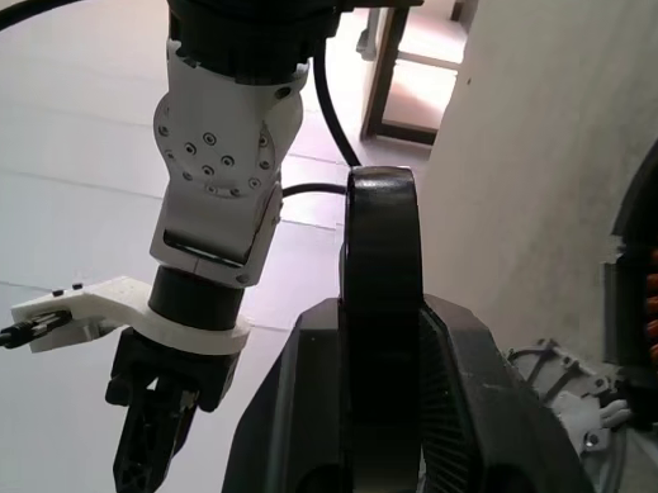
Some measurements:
depth at point (254, 42): 16 cm
depth order point (396, 453) vs point (155, 456) - farther: Point (155, 456)
which farther point (36, 333) or point (230, 107): Point (36, 333)
Euclidean point (155, 456)–point (230, 107): 14 cm
point (275, 406) z distance from camera: 7 cm
camera depth of point (316, 407): 6 cm
distance from point (396, 453) to point (254, 42): 13 cm
